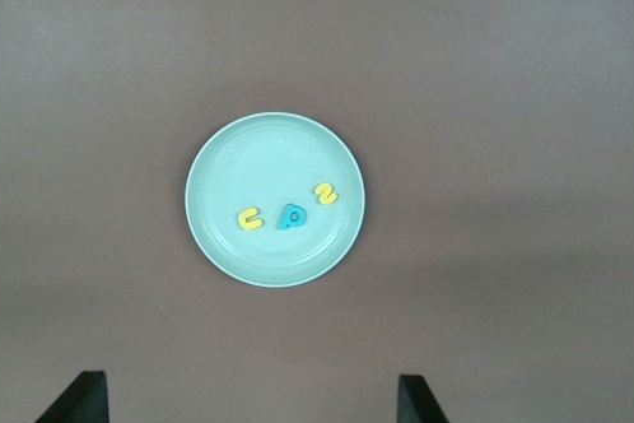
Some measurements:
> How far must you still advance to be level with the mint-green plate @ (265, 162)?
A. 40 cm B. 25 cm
A
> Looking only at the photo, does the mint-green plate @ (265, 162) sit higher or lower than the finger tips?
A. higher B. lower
A
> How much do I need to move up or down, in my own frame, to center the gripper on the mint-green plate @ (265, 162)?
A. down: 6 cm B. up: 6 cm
B
